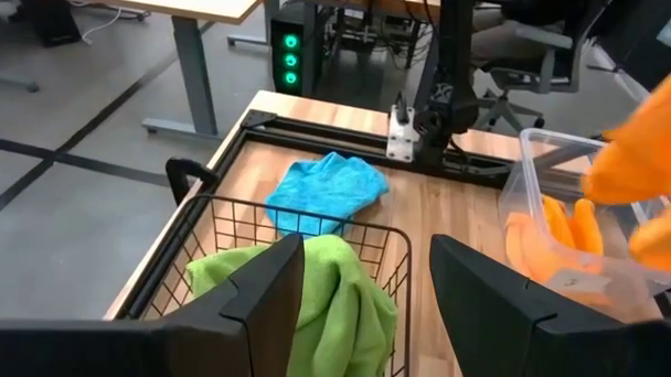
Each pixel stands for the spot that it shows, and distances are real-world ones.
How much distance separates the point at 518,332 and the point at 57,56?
130.16 inches

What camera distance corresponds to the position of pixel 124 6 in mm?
1221

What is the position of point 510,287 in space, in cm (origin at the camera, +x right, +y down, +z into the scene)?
(3.6, 2.0, 7.2)

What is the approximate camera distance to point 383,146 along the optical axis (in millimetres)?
730

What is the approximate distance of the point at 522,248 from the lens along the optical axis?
50.6 cm

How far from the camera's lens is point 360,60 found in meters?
2.70

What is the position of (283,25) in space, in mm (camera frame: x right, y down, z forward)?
(-305, -952, 2090)

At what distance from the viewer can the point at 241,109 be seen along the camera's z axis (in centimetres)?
223.0

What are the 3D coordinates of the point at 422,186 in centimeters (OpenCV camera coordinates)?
(16.5, -0.3, 67.9)

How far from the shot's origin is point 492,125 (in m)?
2.28

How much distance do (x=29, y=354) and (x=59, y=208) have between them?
6.526ft

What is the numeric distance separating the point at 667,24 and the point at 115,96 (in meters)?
4.06

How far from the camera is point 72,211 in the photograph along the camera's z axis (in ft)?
5.27

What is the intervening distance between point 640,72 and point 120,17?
14.453ft

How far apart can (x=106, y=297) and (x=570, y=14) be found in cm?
231.9

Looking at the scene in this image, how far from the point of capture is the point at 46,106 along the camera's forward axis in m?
2.12

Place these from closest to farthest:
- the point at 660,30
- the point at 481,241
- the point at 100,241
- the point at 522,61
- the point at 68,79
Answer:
1. the point at 481,241
2. the point at 100,241
3. the point at 522,61
4. the point at 68,79
5. the point at 660,30

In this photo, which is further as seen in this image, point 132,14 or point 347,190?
point 132,14

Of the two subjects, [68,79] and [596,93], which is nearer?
[68,79]

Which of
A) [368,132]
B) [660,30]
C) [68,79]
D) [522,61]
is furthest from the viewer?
[660,30]

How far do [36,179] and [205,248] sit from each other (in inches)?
67.56

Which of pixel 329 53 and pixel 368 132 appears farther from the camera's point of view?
pixel 329 53

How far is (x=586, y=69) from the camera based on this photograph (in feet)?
10.00
